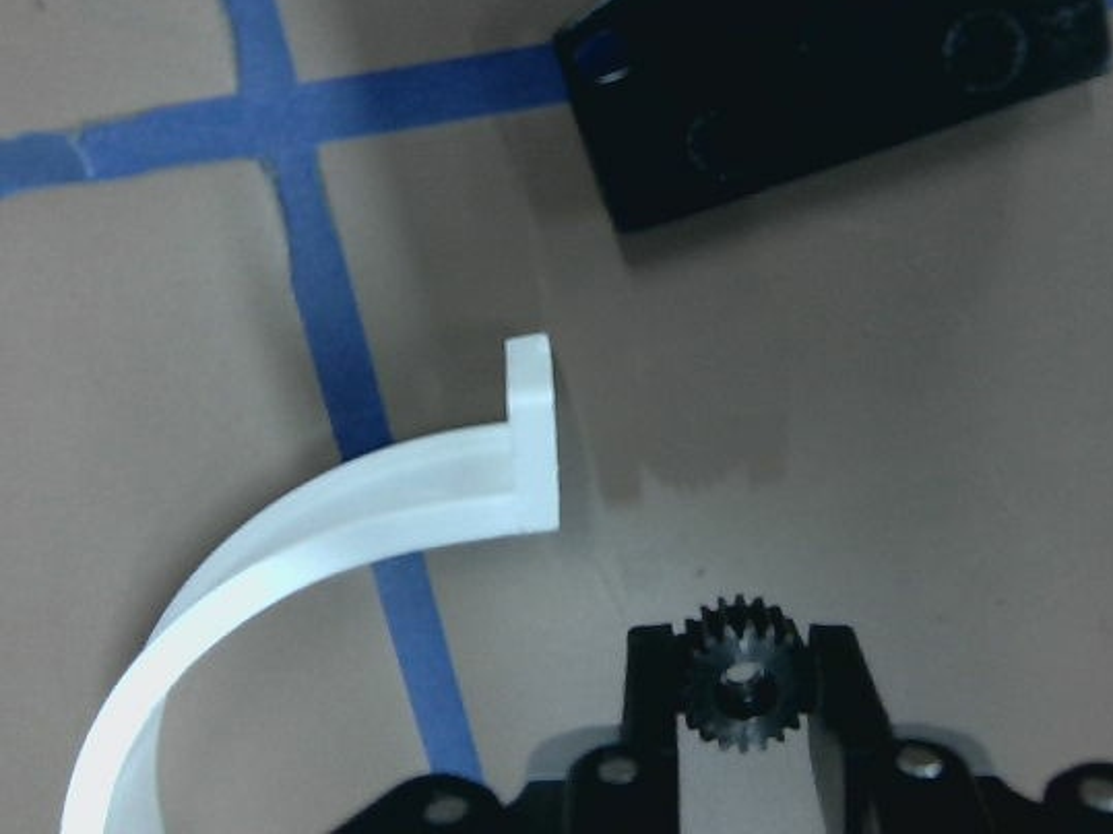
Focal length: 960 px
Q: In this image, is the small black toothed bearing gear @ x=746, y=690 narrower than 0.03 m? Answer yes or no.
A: Yes
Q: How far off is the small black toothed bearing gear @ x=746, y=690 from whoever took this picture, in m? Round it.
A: 0.15 m
